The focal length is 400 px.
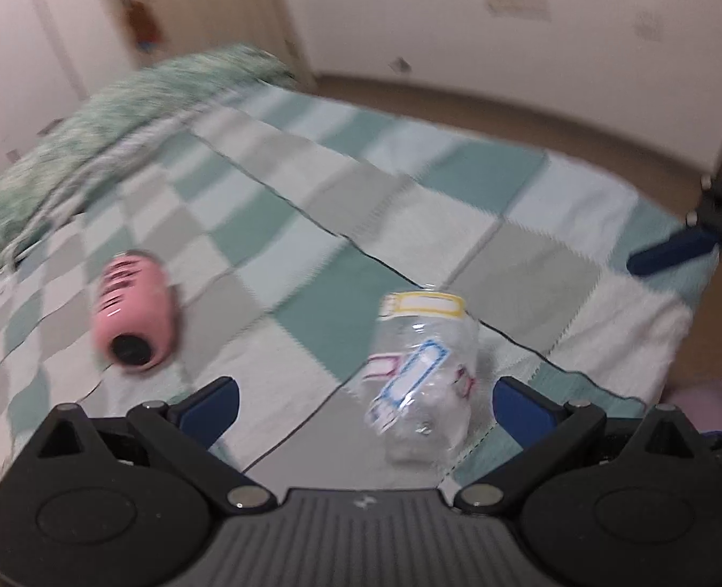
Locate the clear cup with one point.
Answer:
(422,375)

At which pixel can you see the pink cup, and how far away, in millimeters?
(134, 316), 315 millimeters

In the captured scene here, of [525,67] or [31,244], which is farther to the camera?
[525,67]

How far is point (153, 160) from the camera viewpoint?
2.373 ft

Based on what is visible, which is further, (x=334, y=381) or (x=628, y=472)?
(x=334, y=381)

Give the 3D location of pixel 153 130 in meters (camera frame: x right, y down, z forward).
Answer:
(-0.456, -0.353, 0.740)

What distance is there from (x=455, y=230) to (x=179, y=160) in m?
0.572

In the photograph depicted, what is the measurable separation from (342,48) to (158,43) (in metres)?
0.974

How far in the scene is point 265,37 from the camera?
1853mm

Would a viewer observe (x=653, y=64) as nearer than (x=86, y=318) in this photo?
No

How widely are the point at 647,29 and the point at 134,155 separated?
4.541 ft

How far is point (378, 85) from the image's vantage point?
1.883 metres

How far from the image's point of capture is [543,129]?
125.0 cm

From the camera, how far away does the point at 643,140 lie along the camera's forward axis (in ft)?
3.283

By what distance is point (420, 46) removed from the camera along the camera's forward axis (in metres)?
1.478

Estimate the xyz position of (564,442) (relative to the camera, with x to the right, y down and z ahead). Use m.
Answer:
(0.044, 0.033, 0.075)

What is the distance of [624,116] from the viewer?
3.301 ft

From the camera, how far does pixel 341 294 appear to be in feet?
1.100

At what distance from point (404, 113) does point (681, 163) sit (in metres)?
1.129
